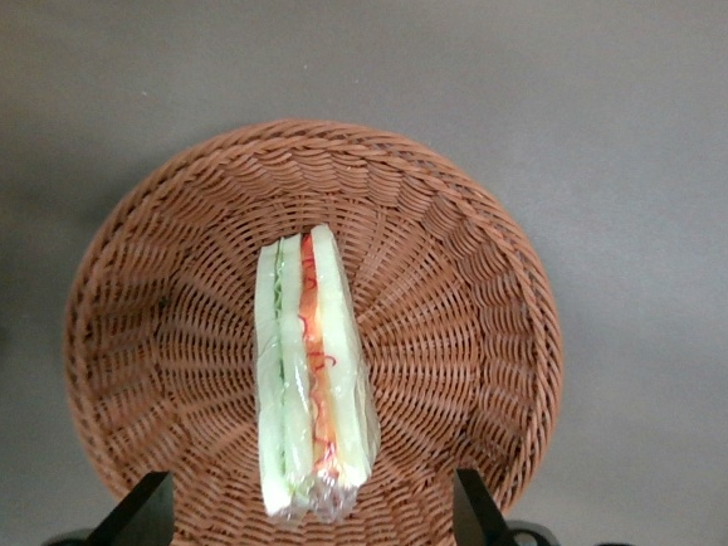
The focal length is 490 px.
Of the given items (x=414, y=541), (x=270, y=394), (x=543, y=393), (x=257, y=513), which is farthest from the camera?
(x=257, y=513)

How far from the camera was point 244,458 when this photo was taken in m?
0.34

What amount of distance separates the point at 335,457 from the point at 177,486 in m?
0.16

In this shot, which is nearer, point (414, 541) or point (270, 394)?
point (270, 394)

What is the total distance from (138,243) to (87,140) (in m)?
0.09

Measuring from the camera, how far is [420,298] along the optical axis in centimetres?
31.3

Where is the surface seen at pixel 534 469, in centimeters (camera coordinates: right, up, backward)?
(10.3, -11.8, -28.4)

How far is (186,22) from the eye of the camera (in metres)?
0.31

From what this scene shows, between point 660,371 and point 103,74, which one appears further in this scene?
point 660,371

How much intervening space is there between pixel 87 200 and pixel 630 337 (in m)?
0.38

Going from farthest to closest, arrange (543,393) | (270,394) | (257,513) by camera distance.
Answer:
(257,513) → (543,393) → (270,394)

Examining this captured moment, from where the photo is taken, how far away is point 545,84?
30.7cm

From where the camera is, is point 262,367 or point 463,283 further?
point 463,283

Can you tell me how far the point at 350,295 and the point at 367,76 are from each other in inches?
5.45

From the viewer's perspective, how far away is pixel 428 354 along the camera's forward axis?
0.32 m

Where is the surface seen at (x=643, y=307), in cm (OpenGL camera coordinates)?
(19.3, -2.4, -32.7)

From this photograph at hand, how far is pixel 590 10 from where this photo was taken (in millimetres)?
300

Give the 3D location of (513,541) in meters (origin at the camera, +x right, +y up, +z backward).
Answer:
(0.031, -0.056, -0.098)

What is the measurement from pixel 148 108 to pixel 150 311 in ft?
0.42

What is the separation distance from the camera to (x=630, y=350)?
1.089 ft

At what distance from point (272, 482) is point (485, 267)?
0.17 meters

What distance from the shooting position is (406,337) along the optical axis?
316 millimetres

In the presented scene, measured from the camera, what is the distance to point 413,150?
261 millimetres
